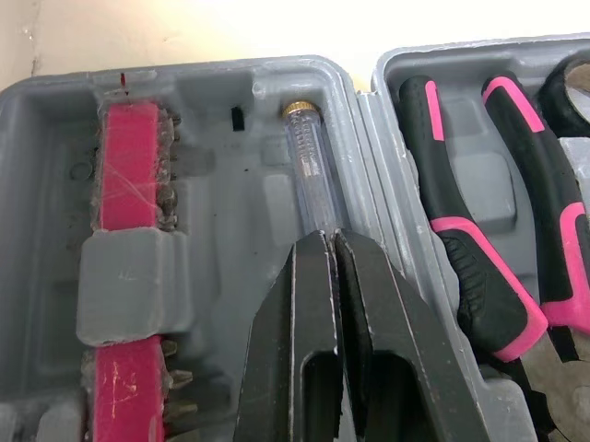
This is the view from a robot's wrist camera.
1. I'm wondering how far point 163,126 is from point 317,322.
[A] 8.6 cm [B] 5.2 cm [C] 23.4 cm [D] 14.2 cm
[A] 8.6 cm
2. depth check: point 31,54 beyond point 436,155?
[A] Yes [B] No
[A] Yes
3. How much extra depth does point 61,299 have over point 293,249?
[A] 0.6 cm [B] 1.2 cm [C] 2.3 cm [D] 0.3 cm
[C] 2.3 cm
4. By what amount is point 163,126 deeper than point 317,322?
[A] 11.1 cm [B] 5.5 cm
[B] 5.5 cm
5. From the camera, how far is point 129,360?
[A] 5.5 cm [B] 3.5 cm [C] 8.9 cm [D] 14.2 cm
[C] 8.9 cm
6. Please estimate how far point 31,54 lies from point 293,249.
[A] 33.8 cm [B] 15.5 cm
[B] 15.5 cm
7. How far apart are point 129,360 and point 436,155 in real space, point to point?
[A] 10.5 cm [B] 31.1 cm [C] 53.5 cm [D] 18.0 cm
[A] 10.5 cm
